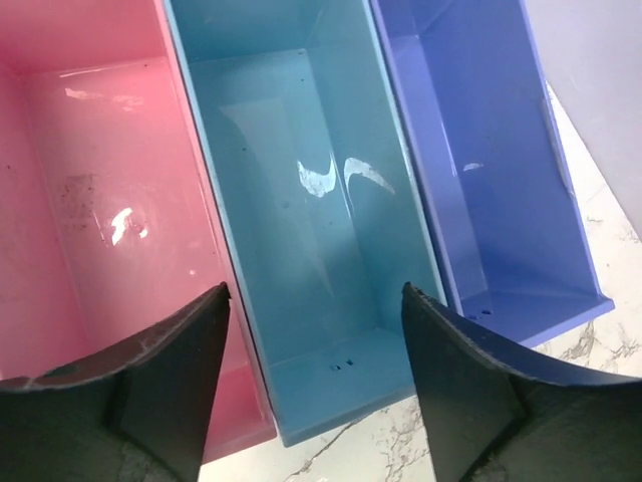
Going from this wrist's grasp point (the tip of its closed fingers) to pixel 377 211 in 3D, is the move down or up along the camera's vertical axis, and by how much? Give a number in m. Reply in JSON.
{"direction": "up", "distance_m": 0.035}

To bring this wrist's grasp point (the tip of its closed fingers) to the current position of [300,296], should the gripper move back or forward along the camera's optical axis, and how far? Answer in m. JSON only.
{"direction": "forward", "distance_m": 0.059}

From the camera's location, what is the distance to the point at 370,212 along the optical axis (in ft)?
0.631

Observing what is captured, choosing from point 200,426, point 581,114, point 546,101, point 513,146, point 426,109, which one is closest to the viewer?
point 200,426

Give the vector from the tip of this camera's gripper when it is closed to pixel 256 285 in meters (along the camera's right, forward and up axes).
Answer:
(-0.030, 0.054, -0.002)

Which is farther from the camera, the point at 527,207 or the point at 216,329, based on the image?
the point at 527,207

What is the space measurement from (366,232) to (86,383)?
157 millimetres

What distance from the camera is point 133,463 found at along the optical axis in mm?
74

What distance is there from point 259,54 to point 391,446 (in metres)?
0.226

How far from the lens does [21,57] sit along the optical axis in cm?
16.9

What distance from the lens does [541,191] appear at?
0.184 m

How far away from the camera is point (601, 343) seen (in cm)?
26.0

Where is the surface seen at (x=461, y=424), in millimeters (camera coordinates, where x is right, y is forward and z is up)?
(32, 87, -41)

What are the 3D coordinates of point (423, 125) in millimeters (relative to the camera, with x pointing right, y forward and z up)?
(62, 232, 69)

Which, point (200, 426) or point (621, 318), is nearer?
point (200, 426)

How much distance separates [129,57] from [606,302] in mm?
246

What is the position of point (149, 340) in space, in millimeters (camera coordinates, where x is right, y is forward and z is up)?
(-40, 93, -24)

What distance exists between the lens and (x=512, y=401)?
0.211 ft

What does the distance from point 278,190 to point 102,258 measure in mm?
91

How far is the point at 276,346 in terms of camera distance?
203mm

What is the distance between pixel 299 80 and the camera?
0.214 metres

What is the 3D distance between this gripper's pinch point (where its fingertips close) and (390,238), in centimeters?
5.1

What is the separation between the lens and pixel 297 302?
0.681 ft

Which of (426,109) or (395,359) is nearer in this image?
(395,359)

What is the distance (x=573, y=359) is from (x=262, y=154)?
0.236 m

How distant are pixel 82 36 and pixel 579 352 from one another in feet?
1.078

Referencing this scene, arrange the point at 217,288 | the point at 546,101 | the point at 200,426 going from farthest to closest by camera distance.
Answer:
the point at 546,101, the point at 217,288, the point at 200,426
